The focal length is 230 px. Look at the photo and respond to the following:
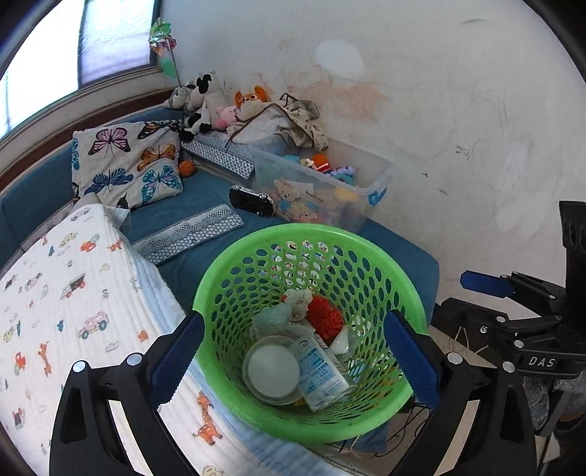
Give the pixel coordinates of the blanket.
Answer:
[66, 293]

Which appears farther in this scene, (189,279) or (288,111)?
(288,111)

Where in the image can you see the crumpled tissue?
(299, 298)

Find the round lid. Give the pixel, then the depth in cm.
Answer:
(272,370), 26.7 cm

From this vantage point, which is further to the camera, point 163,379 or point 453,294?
point 453,294

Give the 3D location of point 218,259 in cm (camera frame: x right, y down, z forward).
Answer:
(-8.8, 1.2, 25.9)

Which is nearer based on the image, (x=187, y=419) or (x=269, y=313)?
(x=187, y=419)

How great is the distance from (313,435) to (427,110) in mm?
822

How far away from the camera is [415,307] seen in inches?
9.66

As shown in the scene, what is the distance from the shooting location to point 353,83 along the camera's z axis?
0.618m

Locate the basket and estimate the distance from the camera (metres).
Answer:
(370, 252), 0.305 metres

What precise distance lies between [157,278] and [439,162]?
2.674 ft

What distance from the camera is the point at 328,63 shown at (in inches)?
24.20

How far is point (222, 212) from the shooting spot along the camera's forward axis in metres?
0.811

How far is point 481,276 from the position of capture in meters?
0.157

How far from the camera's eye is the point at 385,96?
1.900 ft

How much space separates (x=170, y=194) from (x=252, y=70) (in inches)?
27.54

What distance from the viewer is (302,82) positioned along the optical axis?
2.383ft

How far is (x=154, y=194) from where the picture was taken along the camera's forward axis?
82.2 cm

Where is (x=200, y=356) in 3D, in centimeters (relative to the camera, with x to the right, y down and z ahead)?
(-8.4, 9.8, 17.8)

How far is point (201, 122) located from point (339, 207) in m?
0.821
